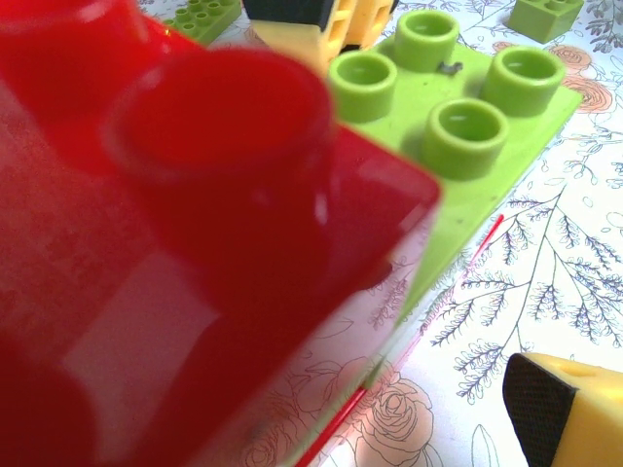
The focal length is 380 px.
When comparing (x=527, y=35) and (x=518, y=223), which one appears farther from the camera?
(x=527, y=35)

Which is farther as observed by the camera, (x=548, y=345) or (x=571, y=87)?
(x=571, y=87)

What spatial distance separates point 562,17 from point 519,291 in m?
0.209

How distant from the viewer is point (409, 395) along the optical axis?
0.427 ft

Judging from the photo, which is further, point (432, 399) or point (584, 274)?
point (584, 274)

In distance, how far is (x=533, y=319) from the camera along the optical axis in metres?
0.146

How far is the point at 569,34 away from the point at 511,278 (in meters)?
0.217

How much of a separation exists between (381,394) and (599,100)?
21.8cm

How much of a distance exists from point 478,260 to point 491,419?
0.206 feet

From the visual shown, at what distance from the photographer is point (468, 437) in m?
0.123

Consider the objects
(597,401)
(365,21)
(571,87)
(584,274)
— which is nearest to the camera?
(597,401)

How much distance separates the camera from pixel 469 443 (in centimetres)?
12.1

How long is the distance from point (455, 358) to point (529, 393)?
0.179 feet

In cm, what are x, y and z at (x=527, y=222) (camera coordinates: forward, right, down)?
(17.2, 9.7, -0.5)

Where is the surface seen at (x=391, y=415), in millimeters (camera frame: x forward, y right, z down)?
(126, 26, 61)

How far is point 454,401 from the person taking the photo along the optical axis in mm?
129

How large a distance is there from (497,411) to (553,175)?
0.403 ft

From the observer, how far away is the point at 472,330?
5.64 inches

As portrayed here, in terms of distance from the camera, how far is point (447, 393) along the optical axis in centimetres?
13.0

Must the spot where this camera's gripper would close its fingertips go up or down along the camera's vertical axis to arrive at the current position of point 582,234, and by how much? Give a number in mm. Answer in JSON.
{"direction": "up", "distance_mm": 34}

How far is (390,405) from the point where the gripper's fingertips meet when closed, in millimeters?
49

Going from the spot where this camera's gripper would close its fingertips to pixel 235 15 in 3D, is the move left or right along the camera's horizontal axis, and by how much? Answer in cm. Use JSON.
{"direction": "left", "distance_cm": 6.1}

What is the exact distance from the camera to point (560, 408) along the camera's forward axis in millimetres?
73

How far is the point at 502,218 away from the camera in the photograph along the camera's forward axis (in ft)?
0.569

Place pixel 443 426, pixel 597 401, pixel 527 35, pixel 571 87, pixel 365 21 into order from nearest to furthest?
pixel 597 401 → pixel 443 426 → pixel 365 21 → pixel 571 87 → pixel 527 35

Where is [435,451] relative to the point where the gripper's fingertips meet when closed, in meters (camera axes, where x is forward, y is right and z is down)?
(0.027, 0.037, 0.035)

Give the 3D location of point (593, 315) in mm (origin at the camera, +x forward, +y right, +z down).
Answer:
(146, 108, 32)
